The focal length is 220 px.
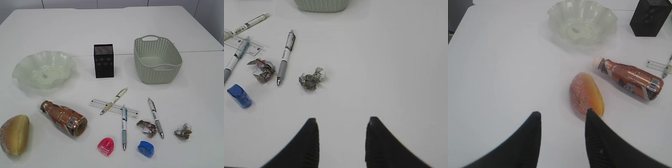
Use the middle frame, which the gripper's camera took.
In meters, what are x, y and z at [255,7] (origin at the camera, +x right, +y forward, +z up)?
(-0.197, 0.551, 0.188)

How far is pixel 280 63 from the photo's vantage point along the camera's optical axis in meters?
0.431

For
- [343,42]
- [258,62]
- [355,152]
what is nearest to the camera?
[355,152]

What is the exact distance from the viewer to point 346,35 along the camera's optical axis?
480 millimetres

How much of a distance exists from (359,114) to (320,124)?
66 mm

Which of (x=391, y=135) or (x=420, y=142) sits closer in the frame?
(x=391, y=135)

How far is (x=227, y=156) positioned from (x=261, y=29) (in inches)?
11.21

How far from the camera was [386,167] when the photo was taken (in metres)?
0.077

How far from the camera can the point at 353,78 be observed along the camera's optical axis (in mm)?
413

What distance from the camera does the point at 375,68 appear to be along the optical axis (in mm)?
424

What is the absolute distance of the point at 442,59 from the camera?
0.427 meters

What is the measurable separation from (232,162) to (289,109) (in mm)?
112

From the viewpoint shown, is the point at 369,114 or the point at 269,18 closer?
the point at 369,114

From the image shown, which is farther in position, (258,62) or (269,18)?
(269,18)

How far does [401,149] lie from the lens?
8.5 centimetres

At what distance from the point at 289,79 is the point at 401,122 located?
0.707 feet

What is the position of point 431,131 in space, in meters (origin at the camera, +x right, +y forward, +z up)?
(0.149, 0.346, -0.074)

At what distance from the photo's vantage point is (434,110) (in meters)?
0.366

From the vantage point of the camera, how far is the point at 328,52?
0.455m

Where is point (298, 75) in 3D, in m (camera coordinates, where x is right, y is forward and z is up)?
(-0.072, 0.424, 0.016)

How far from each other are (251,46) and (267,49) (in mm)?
34

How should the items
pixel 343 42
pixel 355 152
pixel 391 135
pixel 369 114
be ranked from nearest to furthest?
pixel 391 135
pixel 355 152
pixel 369 114
pixel 343 42

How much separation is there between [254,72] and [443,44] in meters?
0.381
